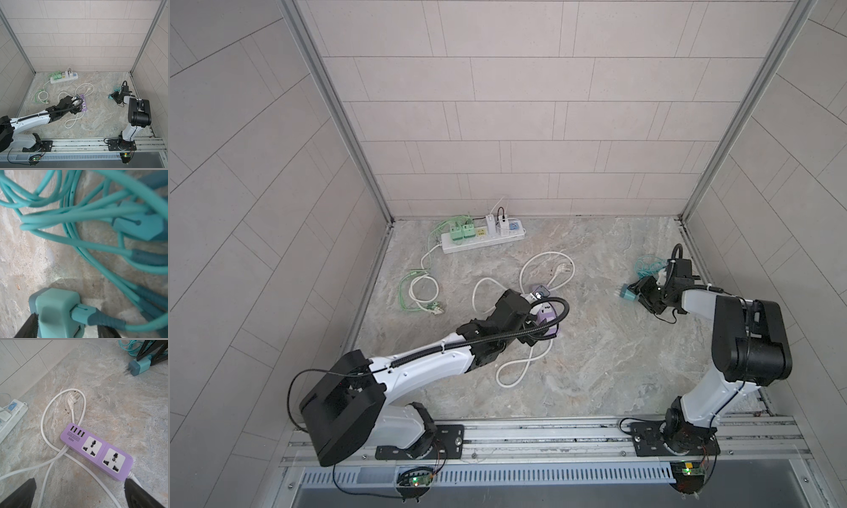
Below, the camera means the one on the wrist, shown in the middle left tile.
**Question:** I need to point straight at the teal plug at pixel 56,313. How much left/right, how much up/down? A rough figure will do.
**Answer:** 1cm left / 1cm up

